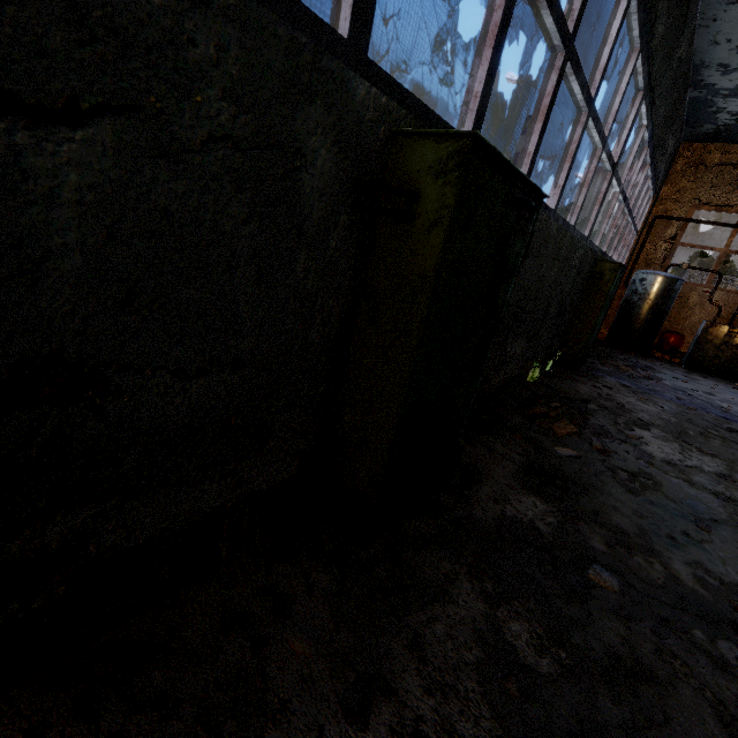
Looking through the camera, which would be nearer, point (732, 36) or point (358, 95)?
point (358, 95)

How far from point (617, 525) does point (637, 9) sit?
223 inches

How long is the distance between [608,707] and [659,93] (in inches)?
360

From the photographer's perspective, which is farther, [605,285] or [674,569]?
[605,285]

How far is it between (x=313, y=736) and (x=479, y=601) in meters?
1.20

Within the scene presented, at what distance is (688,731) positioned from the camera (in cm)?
185

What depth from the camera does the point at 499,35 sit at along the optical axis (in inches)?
94.8

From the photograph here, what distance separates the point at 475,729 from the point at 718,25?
11.4m

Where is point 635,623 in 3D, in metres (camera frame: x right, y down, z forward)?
(1.73, 1.65, 2.39)

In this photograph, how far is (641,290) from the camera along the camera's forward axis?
12.4 meters

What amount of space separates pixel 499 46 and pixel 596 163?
385cm

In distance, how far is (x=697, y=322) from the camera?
12.7 meters

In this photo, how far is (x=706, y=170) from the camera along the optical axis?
12.1 metres

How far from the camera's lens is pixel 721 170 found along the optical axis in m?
11.8

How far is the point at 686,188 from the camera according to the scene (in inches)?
488

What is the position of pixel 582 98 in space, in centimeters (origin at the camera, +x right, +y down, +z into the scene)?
(231, -292, 398)

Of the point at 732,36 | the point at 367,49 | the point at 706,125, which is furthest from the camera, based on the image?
the point at 706,125

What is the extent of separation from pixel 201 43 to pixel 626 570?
3.96 m

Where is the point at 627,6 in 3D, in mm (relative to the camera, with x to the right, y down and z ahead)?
(2790, -3908, 3977)

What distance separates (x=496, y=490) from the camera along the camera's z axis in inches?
136

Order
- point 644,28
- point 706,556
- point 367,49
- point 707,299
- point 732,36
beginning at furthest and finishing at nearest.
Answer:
point 707,299 > point 732,36 > point 644,28 > point 706,556 > point 367,49

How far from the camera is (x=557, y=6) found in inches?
112

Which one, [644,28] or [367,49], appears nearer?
[367,49]
